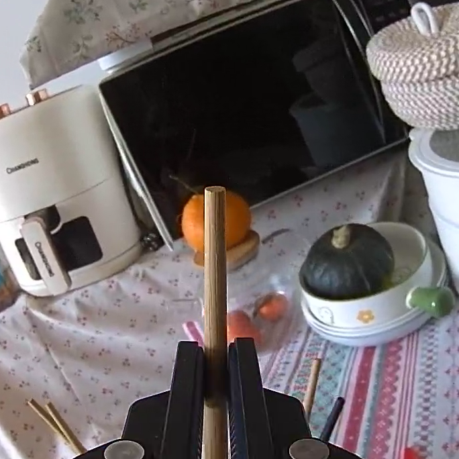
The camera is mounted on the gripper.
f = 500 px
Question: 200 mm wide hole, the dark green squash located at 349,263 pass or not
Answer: yes

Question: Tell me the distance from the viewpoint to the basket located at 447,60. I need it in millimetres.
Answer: approx. 426 mm

